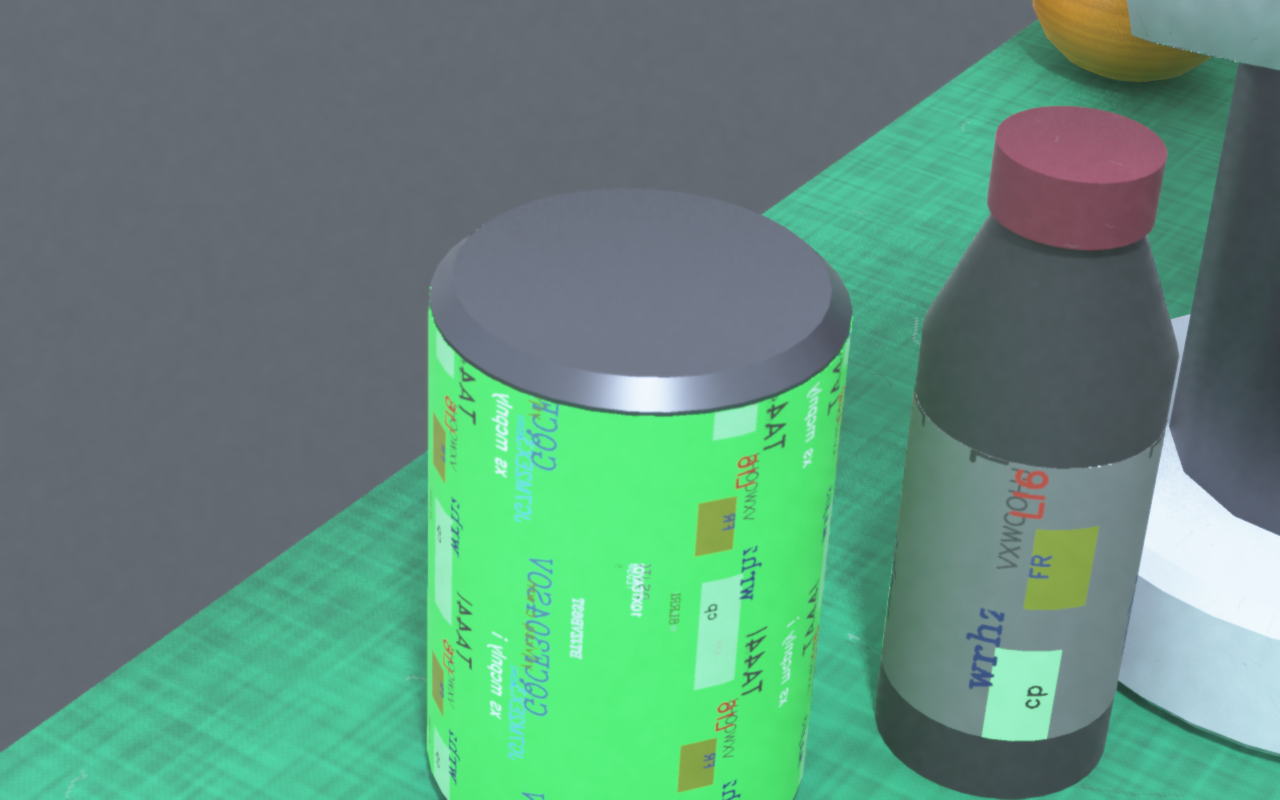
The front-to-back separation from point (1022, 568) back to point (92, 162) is 1984 mm.
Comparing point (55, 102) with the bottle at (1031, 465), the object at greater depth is point (55, 102).
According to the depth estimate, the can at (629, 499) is 421 mm from the camera.
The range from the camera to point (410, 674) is 520 mm.
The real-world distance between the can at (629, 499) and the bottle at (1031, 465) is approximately 79 mm.
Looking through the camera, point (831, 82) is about 2682 mm away.
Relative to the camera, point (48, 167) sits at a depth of 2437 mm.
